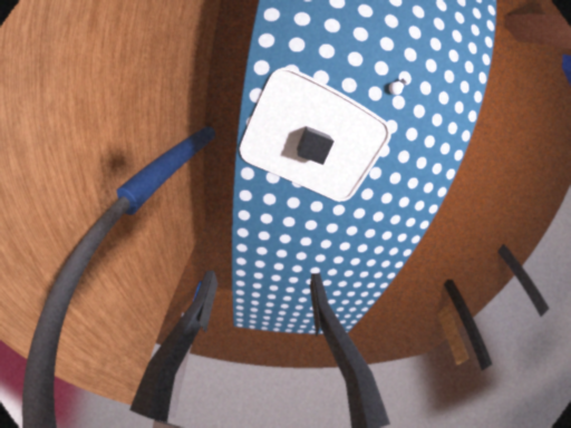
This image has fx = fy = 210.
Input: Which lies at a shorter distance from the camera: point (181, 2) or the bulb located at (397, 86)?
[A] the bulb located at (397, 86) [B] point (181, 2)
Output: A
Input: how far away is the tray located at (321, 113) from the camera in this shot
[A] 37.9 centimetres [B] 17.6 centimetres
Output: A
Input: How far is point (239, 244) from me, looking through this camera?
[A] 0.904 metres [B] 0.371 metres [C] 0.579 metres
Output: C
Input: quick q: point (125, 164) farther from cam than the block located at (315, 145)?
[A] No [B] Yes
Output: B
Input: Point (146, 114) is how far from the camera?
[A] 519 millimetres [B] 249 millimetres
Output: A
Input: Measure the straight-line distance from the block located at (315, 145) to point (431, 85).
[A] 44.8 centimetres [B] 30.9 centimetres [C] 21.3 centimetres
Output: B
